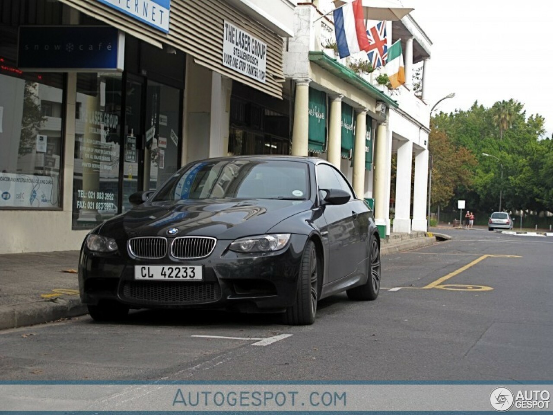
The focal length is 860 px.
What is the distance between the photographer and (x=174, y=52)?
593 inches

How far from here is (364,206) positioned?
10.6m

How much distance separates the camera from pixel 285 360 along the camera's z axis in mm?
5992

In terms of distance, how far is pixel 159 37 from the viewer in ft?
42.9

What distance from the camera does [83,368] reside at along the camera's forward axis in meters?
5.63

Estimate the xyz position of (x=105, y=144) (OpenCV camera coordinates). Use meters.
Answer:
(-3.14, -1.15, 15.79)

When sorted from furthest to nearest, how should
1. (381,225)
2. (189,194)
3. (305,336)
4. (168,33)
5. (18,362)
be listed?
(381,225)
(168,33)
(189,194)
(305,336)
(18,362)

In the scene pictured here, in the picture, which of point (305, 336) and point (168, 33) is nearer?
point (305, 336)

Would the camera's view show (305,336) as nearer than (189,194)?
Yes

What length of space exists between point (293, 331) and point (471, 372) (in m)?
2.03

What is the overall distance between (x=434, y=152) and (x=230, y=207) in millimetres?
66277

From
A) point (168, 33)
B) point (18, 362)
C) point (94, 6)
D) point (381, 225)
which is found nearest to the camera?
point (18, 362)

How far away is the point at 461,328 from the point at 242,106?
49.7 ft

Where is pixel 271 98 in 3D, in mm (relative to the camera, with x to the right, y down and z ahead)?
(-131, -3148, 24828)

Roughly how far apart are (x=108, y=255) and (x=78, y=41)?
6082 mm

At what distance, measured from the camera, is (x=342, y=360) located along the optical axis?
6066mm

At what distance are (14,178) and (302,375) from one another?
29.5 ft

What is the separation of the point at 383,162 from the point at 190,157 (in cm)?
1293

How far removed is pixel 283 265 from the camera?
7406 millimetres

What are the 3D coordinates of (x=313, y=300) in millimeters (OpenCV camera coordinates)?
(344, 852, 7910)

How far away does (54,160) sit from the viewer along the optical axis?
14.3 metres

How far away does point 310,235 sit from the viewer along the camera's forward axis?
7.82 m

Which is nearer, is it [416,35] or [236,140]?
[236,140]
